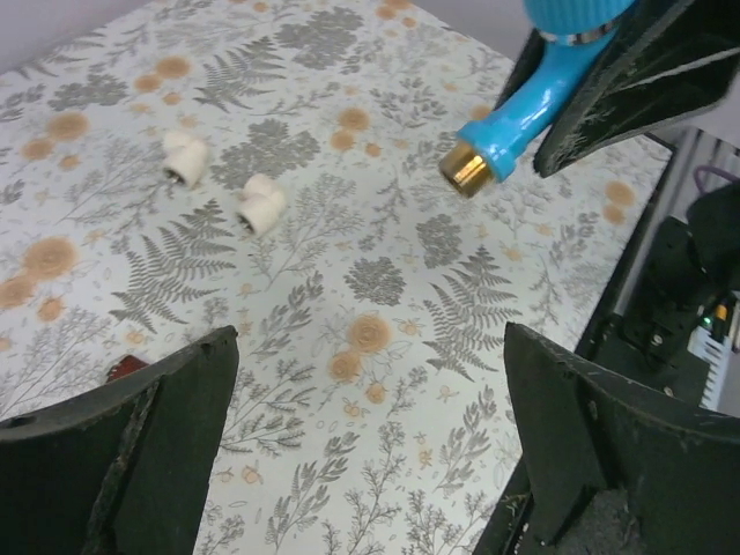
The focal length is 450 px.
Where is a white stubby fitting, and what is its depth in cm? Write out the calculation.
Pixel: (186, 162)
Endpoints: (175, 180), (199, 140)
Size in the image = √((199 - 175)² + (180 - 140)²) = 47 px
Physical size ≈ 5.0 cm
Distance = focal length · physical size / size in the image = 450 · 5.0 / 47 = 47.9 cm
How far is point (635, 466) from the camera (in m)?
0.08
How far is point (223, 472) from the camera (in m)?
0.37
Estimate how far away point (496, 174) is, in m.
0.18
